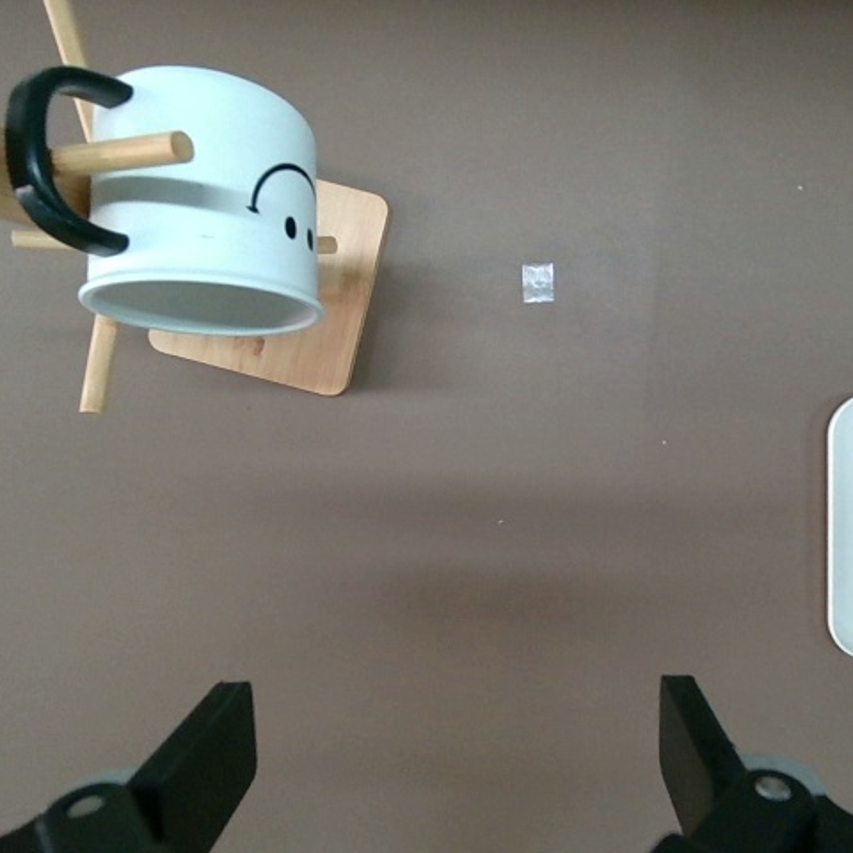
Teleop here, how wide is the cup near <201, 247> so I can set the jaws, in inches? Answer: About 4.2 inches across.
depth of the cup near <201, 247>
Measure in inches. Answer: It's 9.9 inches away.
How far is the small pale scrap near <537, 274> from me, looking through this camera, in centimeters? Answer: 54.1 centimeters from the camera.
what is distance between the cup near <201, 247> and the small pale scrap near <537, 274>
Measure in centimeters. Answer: About 32.5 centimeters.
